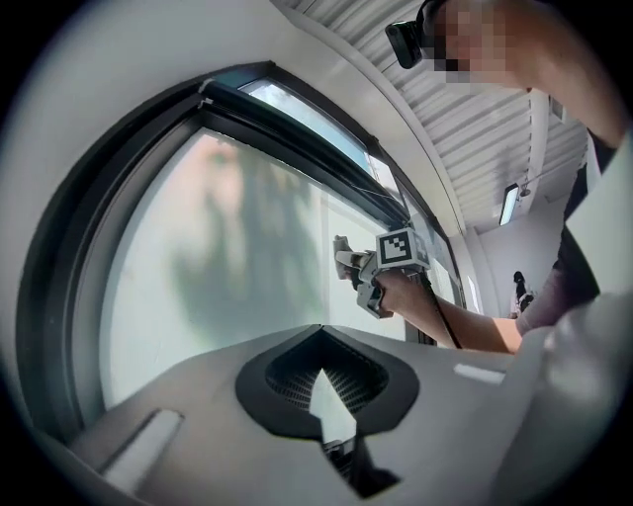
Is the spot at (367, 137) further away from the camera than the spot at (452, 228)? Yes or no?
no
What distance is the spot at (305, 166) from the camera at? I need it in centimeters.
It's roughly 41 cm from the lens.
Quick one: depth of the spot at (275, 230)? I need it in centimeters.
31 cm, roughly.
